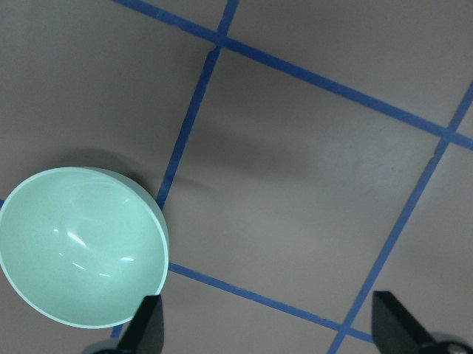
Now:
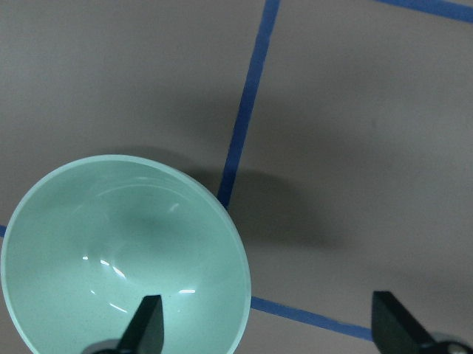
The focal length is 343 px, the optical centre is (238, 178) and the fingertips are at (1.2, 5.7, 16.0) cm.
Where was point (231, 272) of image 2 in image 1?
[157, 252]
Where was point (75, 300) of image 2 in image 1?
[47, 258]
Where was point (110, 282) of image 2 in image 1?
[73, 247]
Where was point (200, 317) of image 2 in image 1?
[135, 277]
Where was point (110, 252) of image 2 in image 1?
[74, 225]
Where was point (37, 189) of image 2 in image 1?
[24, 185]
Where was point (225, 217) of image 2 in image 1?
[154, 218]
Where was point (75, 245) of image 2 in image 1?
[48, 218]
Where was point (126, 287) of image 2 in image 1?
[85, 251]
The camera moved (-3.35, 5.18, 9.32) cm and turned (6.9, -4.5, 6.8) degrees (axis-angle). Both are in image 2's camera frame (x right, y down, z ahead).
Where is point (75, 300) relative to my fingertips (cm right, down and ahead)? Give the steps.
In image 1: (47, 258)
Lens distortion: small
With the camera's turn undone = (47, 258) rotated by (-6.9, 4.5, -6.8) degrees = (87, 320)
Parallax in y = 320 - 300 = 20 px
Pixels from centre = 320 - 178 = 142 px
Depth = (focal length * move down - pixels from centre * move ahead) / parallax = (343 * 5.18 - 142 * 9.32) / 20 = (1776.74 - 1323.44) / 20 = 453.3 / 20 = 22.7 cm
Right of the camera = (x - centre x) * depth / focal length = (75 - 238) * 22.7 / 343 = -10.8 cm
Down from the camera = (y - centre y) * depth / focal length = (300 - 178) * 22.7 / 343 = 8.1 cm
From the fingertips = (right, down, depth) - fingertips = (-10.8, 8.1, 22.7) - (1.2, 5.7, 16.0) = (-12.0, 2.4, 6.7) cm
Would the fingertips close on that exact spot? no
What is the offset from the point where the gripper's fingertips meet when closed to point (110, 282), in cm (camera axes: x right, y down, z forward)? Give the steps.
In image 1: (73, 247)
Lens distortion: small
With the camera's turn undone = (73, 247) rotated by (-6.9, 4.5, -6.8) degrees = (112, 306)
Parallax in y = 306 - 282 = 24 px
Pixels from centre = 306 - 178 = 128 px
Depth = (focal length * move down - pixels from centre * move ahead) / parallax = (343 * 5.18 - 128 * 9.32) / 24 = (1776.74 - 1192.96) / 24 = 583.78 / 24 = 24.3 cm
Right of the camera = (x - centre x) * depth / focal length = (110 - 238) * 24.3 / 343 = -9.1 cm
Down from the camera = (y - centre y) * depth / focal length = (282 - 178) * 24.3 / 343 = 7.4 cm
From the fingertips = (right, down, depth) - fingertips = (-9.1, 7.4, 24.3) - (1.2, 5.7, 16.0) = (-10.3, 1.7, 8.3) cm
Would the fingertips close on that exact spot? no
